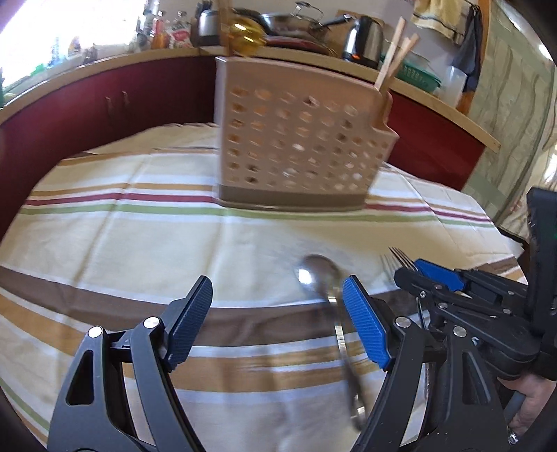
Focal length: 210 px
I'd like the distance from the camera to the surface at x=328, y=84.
140 mm

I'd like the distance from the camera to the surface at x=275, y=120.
163 mm

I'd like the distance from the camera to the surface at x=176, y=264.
162 mm

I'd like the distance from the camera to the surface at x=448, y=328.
83 mm

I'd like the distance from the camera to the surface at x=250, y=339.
131 mm

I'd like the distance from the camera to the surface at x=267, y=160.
191 mm

